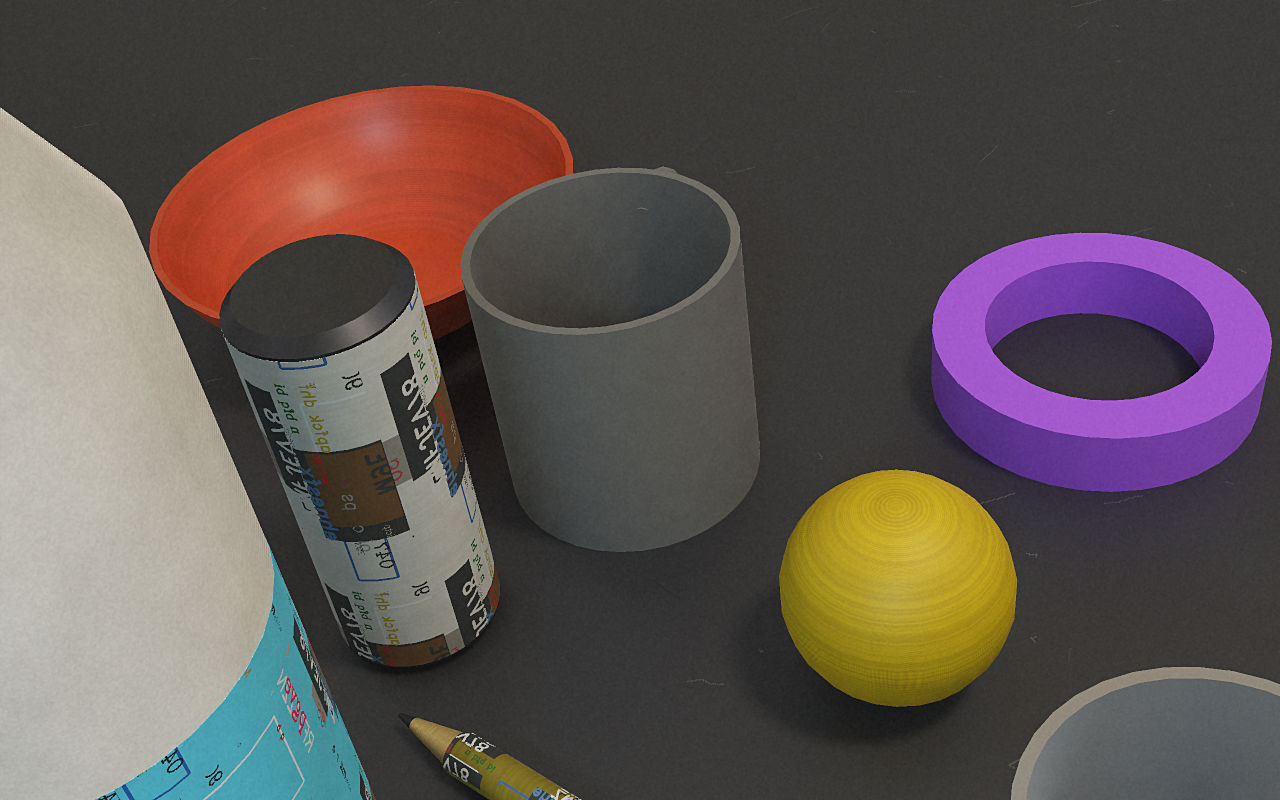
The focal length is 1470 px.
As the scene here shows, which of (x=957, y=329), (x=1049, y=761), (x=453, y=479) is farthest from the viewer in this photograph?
(x=957, y=329)

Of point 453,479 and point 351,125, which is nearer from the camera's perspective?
point 453,479

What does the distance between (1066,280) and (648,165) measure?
0.206 meters

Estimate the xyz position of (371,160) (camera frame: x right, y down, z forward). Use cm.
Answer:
(-11.9, -10.6, 65.1)

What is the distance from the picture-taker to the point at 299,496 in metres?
0.413

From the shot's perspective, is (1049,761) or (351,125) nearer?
(1049,761)

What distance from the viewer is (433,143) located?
647mm

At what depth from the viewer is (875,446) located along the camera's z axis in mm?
510

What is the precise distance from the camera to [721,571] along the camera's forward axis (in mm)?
475

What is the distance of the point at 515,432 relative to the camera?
0.472 m

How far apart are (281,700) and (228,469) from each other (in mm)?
48

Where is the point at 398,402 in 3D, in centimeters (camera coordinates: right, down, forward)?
(-6.5, 0.1, 39.3)

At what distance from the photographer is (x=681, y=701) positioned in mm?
439

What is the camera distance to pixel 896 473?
1.350 ft

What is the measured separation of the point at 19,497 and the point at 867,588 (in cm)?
23.4

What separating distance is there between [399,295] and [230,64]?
1.506 feet

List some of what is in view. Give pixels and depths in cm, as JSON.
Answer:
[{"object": "ball", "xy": [898, 588], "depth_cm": 38.6}, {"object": "bowl", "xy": [358, 184], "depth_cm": 64.9}]

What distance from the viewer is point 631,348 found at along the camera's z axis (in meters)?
0.430
